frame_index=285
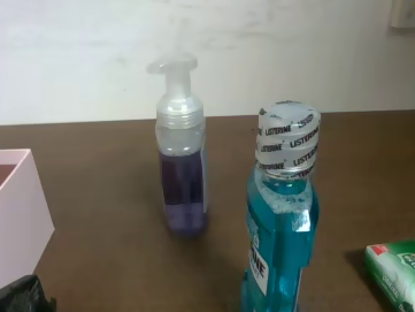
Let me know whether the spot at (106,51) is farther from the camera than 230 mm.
yep
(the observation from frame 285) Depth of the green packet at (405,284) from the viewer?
270 mm
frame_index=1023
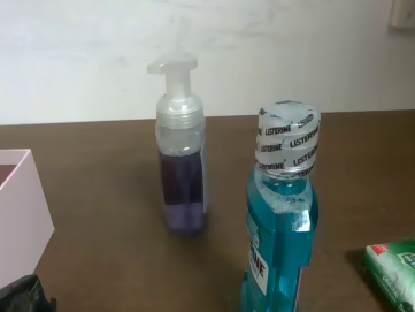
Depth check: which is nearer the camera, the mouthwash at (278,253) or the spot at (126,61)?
the mouthwash at (278,253)
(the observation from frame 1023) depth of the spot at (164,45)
577 mm
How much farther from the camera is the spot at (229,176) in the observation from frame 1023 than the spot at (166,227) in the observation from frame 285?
83 mm
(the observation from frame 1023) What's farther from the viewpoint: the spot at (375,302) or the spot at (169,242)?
the spot at (169,242)
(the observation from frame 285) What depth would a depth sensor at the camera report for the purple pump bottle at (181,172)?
336 mm
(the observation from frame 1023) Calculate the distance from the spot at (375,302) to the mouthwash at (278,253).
153 mm
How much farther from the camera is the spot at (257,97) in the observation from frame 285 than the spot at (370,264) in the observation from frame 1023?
325 mm
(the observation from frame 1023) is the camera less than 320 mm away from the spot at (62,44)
nope
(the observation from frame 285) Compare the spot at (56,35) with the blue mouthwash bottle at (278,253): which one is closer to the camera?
the blue mouthwash bottle at (278,253)
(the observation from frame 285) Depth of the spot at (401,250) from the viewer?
301 mm
